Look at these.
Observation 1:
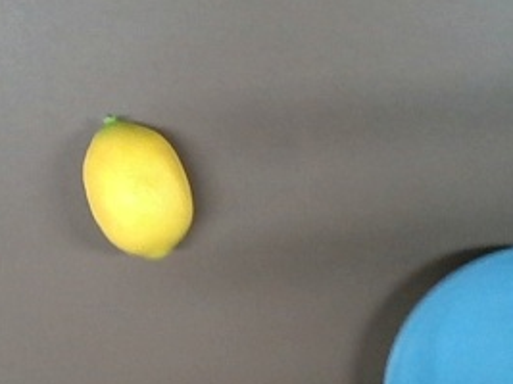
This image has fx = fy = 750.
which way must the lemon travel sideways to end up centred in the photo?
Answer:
right
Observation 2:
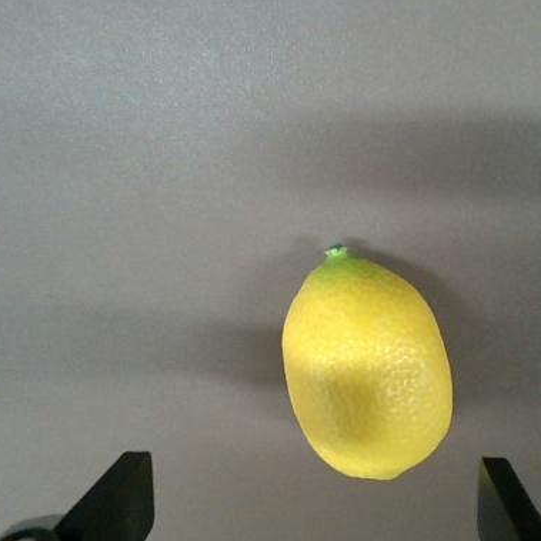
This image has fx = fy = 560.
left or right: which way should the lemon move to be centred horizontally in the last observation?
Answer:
left
